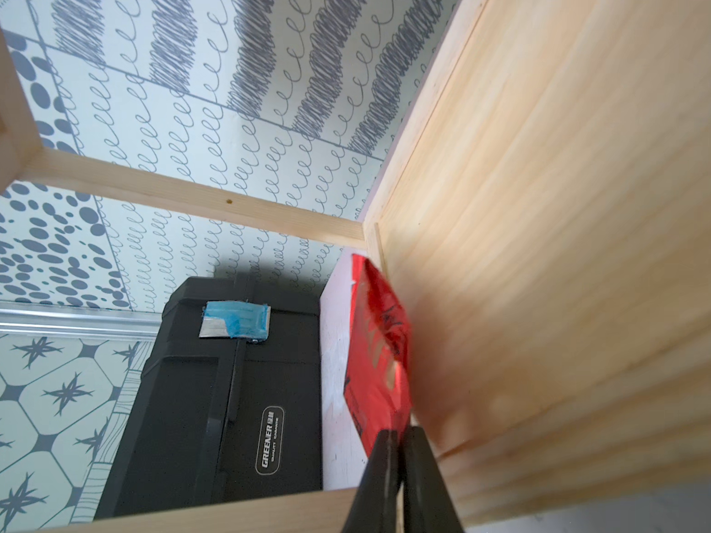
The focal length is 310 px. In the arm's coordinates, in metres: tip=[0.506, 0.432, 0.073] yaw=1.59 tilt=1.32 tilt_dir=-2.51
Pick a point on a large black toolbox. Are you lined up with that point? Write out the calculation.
Large black toolbox: at (227, 404)
Spot straight below the gripper: (467, 443)
Error right in the picture ≈ -0.276 m
Error up in the picture ≈ 0.023 m
Picture right, in the arm's axes = (cos(yaw), sin(yaw)) = (cos(1.59), sin(1.59)) = (-0.019, 1.000)
Picture up, in the arm's axes = (-sin(yaw), cos(yaw)) = (-1.000, -0.019)
Move = error right * picture right + error up * picture up = -0.276 * (-0.019, 1.000) + 0.023 * (-1.000, -0.019) = (-0.018, -0.276) m
New position = tip + move = (0.506, 0.432) + (-0.018, -0.276) = (0.488, 0.156) m
Distance to move = sqrt((-0.018)^2 + (-0.276)^2) = 0.277 m
Lined up (within 0.02 m)? 0.277 >= 0.02, so no
